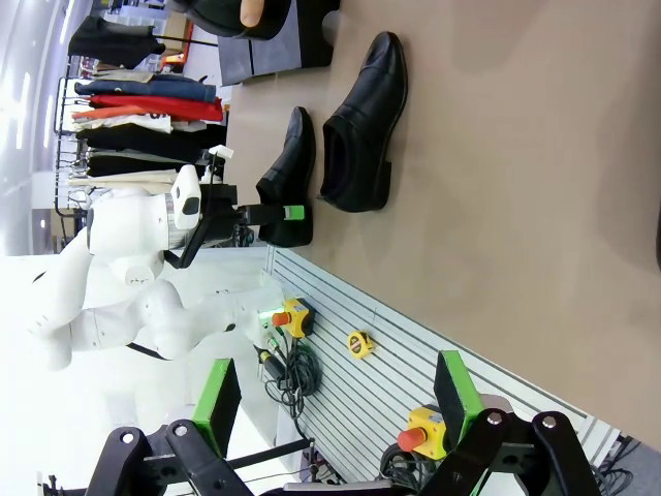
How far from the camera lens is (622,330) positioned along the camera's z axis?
11.05 inches

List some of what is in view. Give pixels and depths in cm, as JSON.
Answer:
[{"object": "red push-button", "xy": [418, 434], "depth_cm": 58.5}]

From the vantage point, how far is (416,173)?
497 millimetres

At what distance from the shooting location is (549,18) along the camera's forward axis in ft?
1.001

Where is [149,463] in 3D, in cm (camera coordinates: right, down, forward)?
(-5.4, 6.2, 9.0)

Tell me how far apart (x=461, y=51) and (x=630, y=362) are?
0.412 meters

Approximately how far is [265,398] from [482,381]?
3.015ft

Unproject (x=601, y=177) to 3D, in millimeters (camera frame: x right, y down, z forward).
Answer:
(265, -75, 293)

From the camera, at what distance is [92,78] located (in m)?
1.471

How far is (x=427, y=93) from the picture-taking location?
466 mm

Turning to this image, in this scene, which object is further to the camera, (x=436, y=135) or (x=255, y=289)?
(x=255, y=289)

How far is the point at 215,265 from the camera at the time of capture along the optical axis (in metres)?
2.189

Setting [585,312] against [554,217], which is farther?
[554,217]

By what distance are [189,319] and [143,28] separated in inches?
65.55

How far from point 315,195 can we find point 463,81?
1.184 ft

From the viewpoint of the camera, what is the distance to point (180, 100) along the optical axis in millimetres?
1715

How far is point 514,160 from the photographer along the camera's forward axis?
0.375 metres
